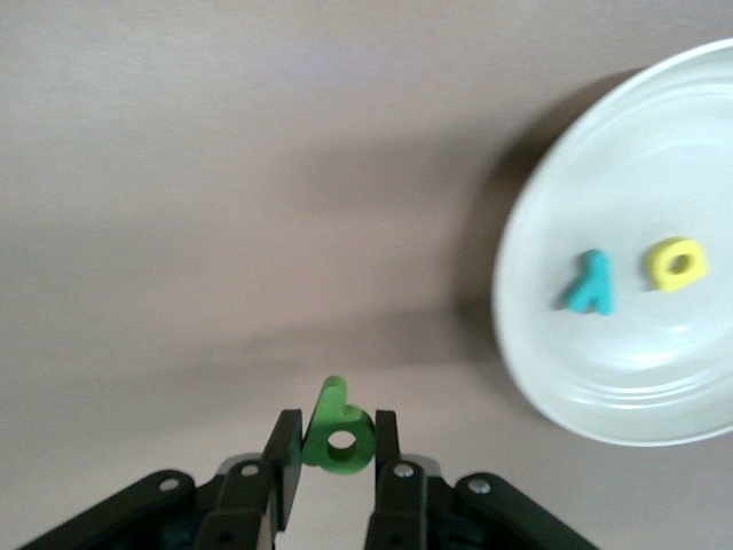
Prompt: For this image, determine the depth of the beige plate located at 573,379. Reply in plain English.
Response: About 23.9 centimetres from the camera.

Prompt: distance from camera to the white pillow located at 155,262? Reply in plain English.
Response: This image doesn't seem to have a white pillow in it.

